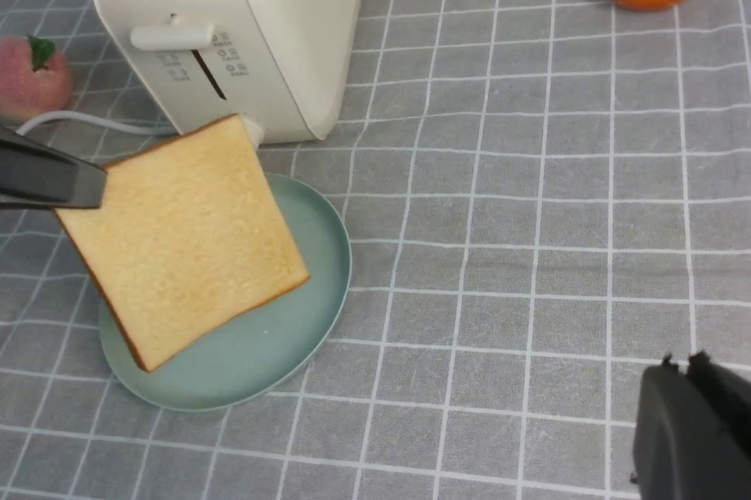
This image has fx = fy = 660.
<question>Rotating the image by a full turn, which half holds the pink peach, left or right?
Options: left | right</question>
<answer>left</answer>
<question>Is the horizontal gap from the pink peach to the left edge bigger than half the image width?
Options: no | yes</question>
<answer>no</answer>
